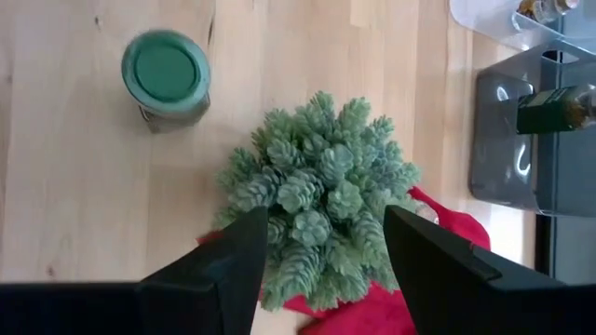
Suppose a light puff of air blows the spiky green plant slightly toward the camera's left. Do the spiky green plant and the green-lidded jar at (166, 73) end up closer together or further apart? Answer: closer together
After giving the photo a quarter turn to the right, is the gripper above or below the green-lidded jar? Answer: below
